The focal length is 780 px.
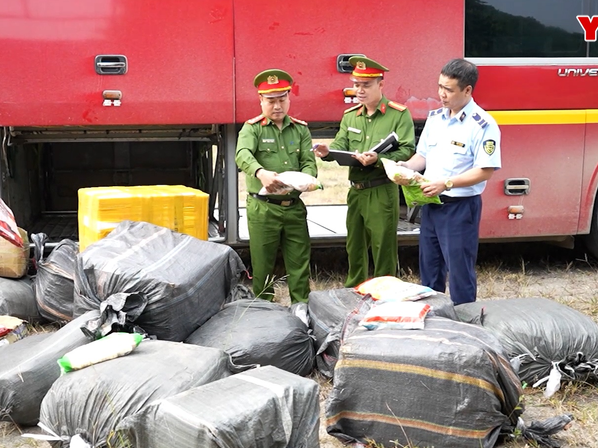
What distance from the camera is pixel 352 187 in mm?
4992

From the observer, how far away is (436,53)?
555 cm

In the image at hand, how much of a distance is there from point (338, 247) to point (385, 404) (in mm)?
4065

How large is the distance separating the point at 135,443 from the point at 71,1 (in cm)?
318

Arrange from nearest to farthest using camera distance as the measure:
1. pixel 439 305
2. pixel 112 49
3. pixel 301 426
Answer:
pixel 301 426, pixel 439 305, pixel 112 49

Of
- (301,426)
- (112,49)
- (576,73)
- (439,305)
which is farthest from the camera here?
(576,73)

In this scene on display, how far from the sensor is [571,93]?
5981 millimetres

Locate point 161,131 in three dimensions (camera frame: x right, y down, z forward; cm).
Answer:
(-99, -67, 560)

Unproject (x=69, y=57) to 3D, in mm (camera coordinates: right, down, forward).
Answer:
(-1473, -1075, 4945)

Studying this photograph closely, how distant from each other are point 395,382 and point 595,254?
389 centimetres

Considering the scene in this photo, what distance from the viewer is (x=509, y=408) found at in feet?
10.4

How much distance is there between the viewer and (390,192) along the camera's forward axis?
192 inches

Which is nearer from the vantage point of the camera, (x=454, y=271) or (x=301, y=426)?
(x=301, y=426)

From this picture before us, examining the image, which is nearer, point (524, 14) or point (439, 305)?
point (439, 305)

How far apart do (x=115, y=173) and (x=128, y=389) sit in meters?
4.28

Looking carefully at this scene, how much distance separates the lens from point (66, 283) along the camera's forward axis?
459cm

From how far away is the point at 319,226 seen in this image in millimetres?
6417

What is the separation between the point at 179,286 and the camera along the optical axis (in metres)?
3.75

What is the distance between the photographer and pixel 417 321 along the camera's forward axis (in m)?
3.34

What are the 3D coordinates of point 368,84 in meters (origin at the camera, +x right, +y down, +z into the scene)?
(0.42, -0.85, 4.81)

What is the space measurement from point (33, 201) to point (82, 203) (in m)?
1.90

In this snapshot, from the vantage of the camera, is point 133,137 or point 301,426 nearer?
point 301,426

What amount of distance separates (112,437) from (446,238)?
229 centimetres
